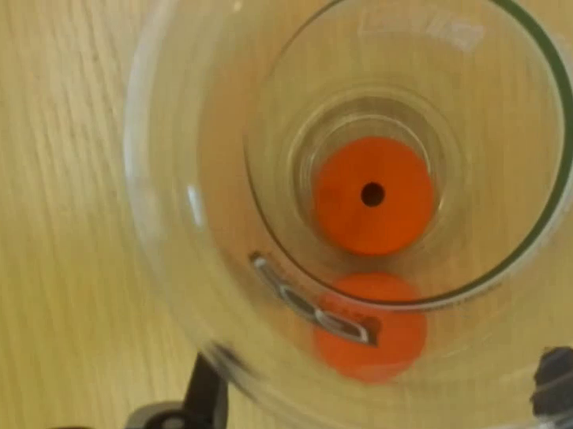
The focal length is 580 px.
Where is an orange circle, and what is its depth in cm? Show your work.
Location: (372, 195)
Endpoints: (313, 195), (434, 195)
Span in pixels = 434 - 313 = 121 px
Physical span ≈ 3.7 cm
Distance = focal length * physical span / span in pixels = 580 * 3.7 / 121 = 17.7 cm
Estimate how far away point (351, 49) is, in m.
0.182
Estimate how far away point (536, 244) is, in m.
0.190
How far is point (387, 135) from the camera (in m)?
0.185
